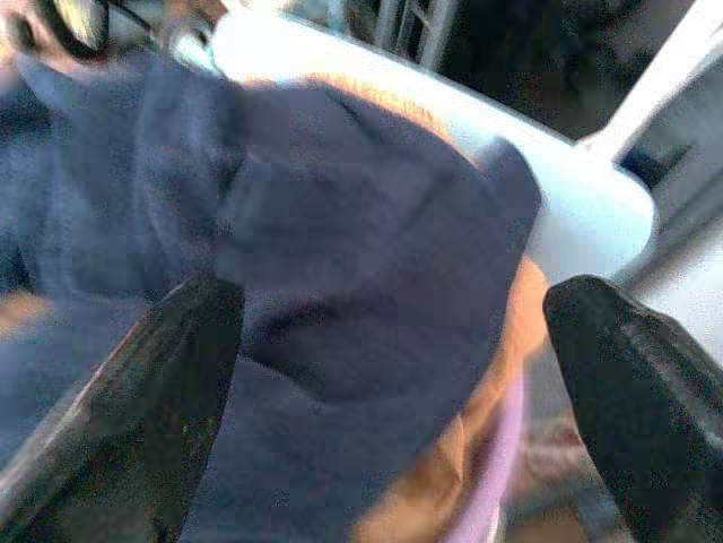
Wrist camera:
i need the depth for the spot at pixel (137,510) 0.062 metres
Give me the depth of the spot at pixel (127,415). 0.060 metres
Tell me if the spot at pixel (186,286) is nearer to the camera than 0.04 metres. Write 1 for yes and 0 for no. 0
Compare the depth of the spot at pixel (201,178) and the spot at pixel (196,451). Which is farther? the spot at pixel (201,178)
